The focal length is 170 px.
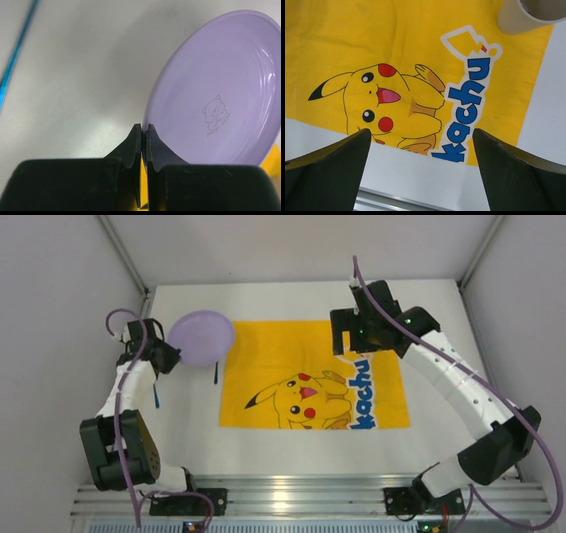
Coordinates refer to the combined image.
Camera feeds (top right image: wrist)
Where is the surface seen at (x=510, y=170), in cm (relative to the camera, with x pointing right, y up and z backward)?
(4.3, -3.2, -8.6)

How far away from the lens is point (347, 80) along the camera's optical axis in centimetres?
37.9

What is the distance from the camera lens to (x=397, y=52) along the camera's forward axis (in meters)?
0.356

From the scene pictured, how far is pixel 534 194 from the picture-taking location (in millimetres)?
67

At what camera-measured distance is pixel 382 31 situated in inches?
13.84

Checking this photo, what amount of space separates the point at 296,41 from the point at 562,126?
59.5 centimetres

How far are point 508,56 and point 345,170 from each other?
34.0 centimetres

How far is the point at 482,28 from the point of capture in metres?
0.329

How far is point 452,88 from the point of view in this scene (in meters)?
0.356

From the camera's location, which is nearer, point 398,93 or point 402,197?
point 398,93

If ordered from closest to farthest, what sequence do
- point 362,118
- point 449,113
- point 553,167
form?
point 553,167
point 449,113
point 362,118

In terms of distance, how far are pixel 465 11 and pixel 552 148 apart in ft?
1.080

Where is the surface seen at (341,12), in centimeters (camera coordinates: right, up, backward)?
(-17.6, 19.6, -35.5)

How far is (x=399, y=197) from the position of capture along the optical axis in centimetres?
41.9

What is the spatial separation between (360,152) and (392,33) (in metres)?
0.292

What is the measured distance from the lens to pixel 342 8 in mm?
353

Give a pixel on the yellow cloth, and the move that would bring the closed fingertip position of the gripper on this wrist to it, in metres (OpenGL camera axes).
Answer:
(394, 39), offset (-0.059, 0.158, -0.203)

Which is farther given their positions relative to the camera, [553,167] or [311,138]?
[311,138]
